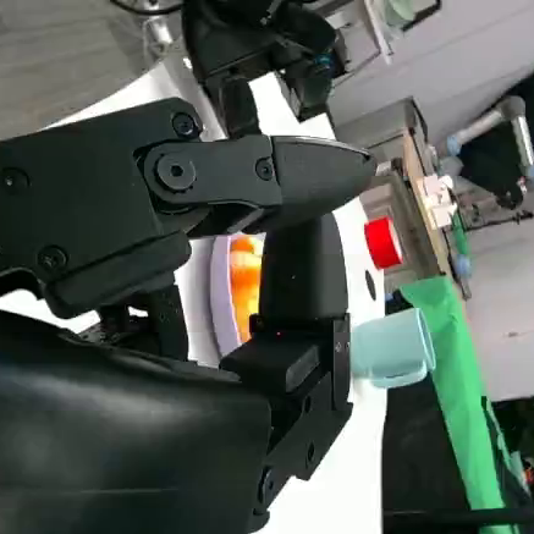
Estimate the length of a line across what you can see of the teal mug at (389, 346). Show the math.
Physical size ≈ 8.4 cm
Opposite edges: (382, 318), (399, 385)
Size in pixels = √((399 - 382)² + (385 - 318)²) = 69 px
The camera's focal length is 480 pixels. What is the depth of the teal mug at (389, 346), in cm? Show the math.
Depth = focal length · physical size / size in pixels = 480 · 8.4 / 69 = 58.4 cm
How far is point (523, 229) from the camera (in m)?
3.239
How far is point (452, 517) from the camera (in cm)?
76.1
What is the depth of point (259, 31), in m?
0.328
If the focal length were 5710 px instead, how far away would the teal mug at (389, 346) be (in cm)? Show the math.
Depth = focal length · physical size / size in pixels = 5710 · 8.4 / 69 = 695.1 cm
